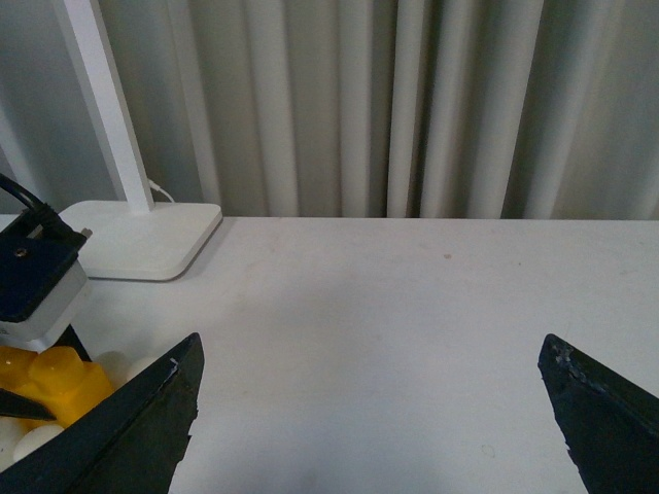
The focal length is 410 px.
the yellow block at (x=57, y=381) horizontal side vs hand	Left.
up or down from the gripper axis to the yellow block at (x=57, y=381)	Down.
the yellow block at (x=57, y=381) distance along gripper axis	84 millimetres.
